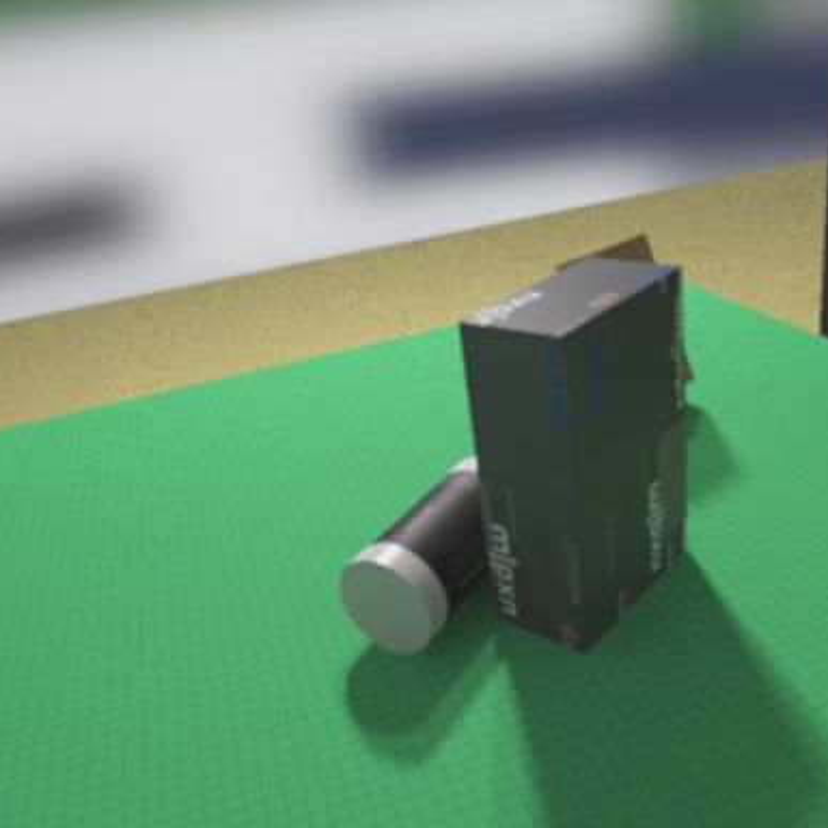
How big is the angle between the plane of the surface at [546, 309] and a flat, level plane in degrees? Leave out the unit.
0
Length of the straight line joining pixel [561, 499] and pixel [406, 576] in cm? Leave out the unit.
8.4
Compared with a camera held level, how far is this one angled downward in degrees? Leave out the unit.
24
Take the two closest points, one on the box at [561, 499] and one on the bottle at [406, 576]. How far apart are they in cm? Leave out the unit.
0.9
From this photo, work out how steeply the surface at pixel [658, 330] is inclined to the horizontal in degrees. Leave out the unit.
90
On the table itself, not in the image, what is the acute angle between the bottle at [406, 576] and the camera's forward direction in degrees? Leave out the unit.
37
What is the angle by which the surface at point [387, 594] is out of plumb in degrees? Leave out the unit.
0
